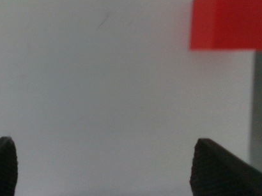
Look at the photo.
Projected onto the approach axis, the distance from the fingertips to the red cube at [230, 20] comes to 6 inches.
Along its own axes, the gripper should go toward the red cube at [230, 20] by 5 inches right and 1 inch up.
